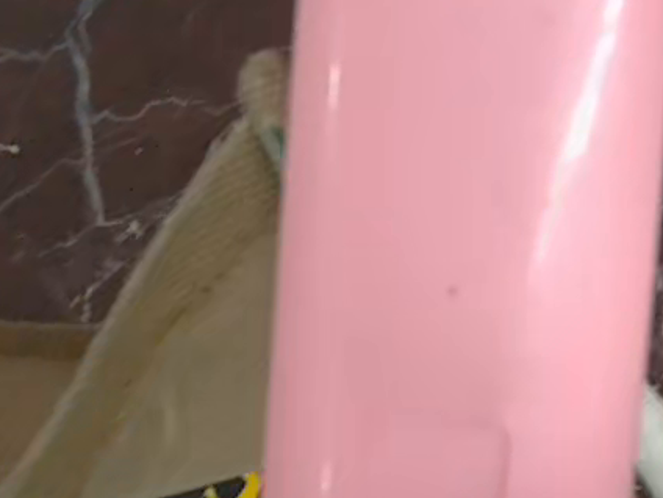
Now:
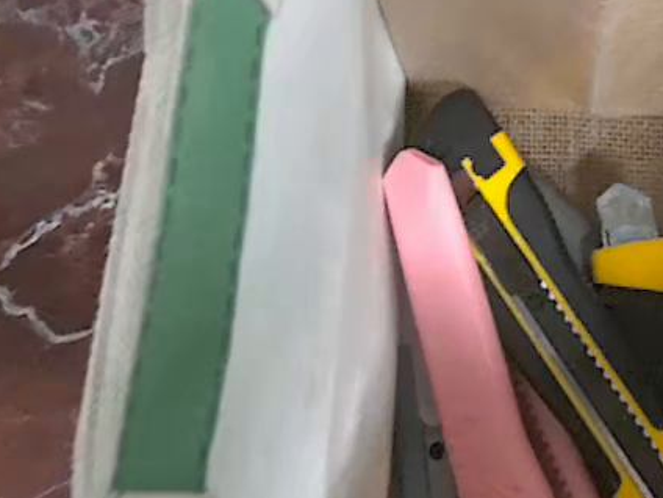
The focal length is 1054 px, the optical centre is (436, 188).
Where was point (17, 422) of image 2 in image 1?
out of view
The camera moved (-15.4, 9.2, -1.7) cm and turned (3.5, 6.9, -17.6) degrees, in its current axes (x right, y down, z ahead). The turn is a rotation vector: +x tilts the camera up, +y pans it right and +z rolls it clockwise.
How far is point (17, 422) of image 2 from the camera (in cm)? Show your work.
In image 1: out of view, so can't triangulate
Depth by eye ≈ 39.4 cm
